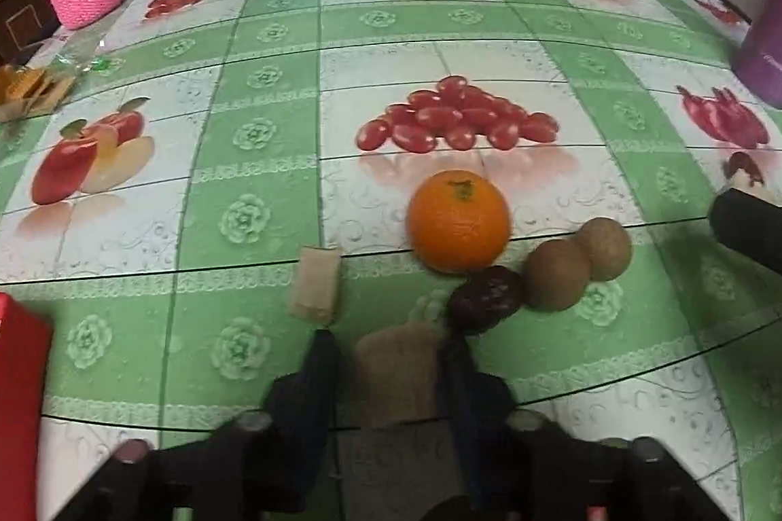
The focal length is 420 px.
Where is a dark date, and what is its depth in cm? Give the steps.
Location: (485, 299)
Opposite edges: (446, 326), (520, 275)
Apparent size = √((520 − 446)² + (326 − 275)²) = 90 px
True size ≈ 2.8 cm
Depth = focal length × true size / apparent size = 420 × 2.8 / 90 = 13.1 cm
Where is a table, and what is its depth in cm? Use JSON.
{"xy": [258, 60], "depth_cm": 22.1}
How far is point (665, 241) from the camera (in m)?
0.151
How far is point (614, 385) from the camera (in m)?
0.119
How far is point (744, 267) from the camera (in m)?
0.142
